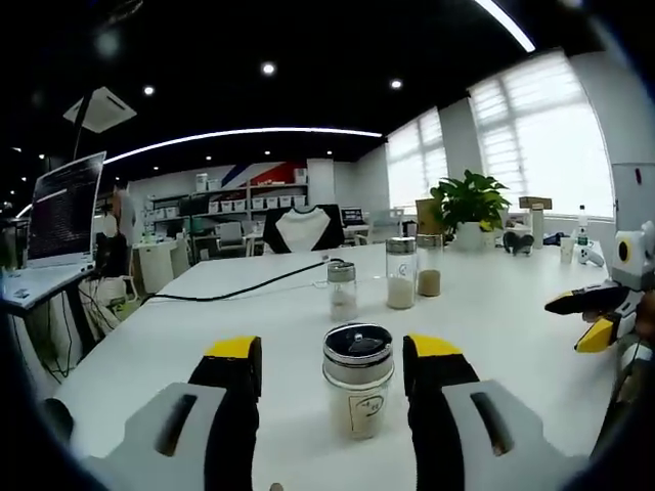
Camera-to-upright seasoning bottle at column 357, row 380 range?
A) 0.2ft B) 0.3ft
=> B
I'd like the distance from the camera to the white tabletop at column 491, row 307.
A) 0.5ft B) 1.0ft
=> B
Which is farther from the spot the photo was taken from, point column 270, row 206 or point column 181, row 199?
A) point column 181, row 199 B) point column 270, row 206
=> B
